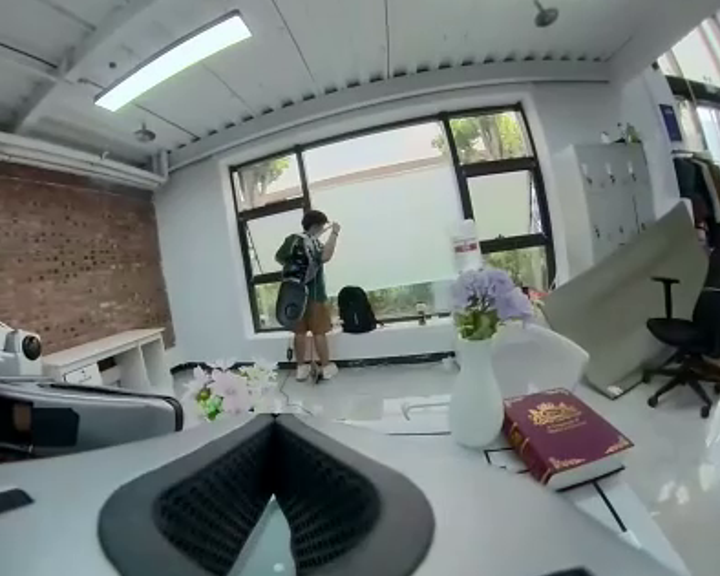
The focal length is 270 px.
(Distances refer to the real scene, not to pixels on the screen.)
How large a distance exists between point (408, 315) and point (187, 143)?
347.4 centimetres

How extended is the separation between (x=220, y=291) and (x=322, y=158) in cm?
209.2

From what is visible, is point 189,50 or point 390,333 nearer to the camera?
point 189,50

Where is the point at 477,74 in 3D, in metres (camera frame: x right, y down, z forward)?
(1.328, -2.138, 2.456)

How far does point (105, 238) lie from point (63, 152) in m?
1.125

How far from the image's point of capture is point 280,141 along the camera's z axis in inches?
113.69

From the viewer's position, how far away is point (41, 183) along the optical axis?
1.408 meters

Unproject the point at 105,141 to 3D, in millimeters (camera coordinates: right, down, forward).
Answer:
(-2682, -1682, 1966)

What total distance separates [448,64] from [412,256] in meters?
2.067

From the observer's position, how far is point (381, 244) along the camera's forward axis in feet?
10.430

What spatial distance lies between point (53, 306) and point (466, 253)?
3880 millimetres

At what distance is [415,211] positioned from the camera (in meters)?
3.113

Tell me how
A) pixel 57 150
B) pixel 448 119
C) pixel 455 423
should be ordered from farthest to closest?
1. pixel 448 119
2. pixel 57 150
3. pixel 455 423

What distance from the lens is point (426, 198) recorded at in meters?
3.083

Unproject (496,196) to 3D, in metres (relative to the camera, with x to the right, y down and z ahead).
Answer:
(1.547, -0.992, 3.019)

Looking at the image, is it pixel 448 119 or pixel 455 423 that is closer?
pixel 455 423

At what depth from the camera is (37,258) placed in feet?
4.610

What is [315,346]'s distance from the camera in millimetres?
2728

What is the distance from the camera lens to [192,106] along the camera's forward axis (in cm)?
214.5

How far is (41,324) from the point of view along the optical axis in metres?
1.405

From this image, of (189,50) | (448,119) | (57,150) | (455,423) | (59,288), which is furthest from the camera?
(448,119)

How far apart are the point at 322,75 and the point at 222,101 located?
1045 millimetres
